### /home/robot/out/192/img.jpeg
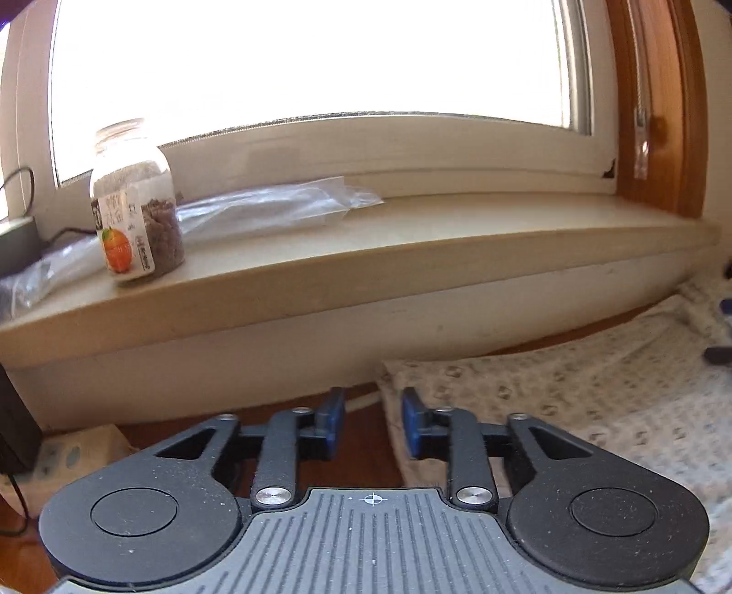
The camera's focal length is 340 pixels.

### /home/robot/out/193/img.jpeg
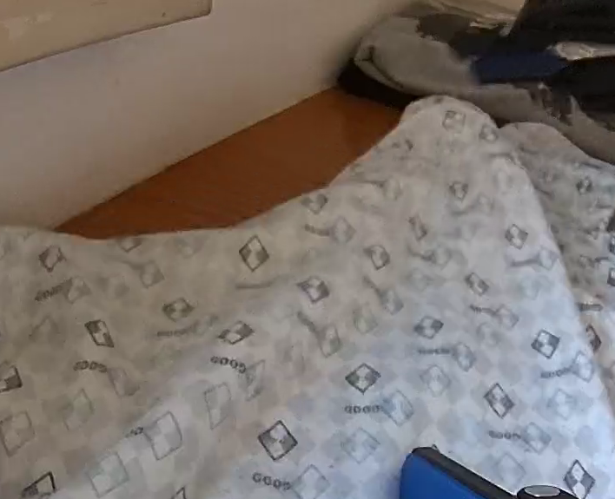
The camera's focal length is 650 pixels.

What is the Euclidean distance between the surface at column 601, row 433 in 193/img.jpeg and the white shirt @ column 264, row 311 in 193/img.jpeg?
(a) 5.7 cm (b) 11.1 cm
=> b
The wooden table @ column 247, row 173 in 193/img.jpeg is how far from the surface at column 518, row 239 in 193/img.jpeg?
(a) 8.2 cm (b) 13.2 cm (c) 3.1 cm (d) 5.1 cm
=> b
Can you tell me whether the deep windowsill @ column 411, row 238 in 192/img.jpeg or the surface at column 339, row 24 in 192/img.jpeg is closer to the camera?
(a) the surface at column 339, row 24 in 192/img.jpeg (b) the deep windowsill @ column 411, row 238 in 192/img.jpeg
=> b
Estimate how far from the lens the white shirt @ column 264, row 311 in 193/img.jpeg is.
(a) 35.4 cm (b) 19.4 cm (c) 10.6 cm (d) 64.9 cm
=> b
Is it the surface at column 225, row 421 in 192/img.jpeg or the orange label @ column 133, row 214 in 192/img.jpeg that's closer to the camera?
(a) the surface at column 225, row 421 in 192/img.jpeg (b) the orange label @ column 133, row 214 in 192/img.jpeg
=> a
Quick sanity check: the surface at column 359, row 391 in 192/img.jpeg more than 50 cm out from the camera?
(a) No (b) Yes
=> a
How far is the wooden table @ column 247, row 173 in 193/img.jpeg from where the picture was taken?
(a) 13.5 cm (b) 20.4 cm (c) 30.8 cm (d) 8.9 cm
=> c
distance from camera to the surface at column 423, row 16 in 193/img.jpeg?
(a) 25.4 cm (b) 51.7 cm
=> b
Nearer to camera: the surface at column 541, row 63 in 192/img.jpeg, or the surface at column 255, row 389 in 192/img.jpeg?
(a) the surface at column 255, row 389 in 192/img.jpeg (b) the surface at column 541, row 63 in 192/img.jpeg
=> a
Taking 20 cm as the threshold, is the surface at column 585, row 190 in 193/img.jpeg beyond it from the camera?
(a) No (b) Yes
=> b
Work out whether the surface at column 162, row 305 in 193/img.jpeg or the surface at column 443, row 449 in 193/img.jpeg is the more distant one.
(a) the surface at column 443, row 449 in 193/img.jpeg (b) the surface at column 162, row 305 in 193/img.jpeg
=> b
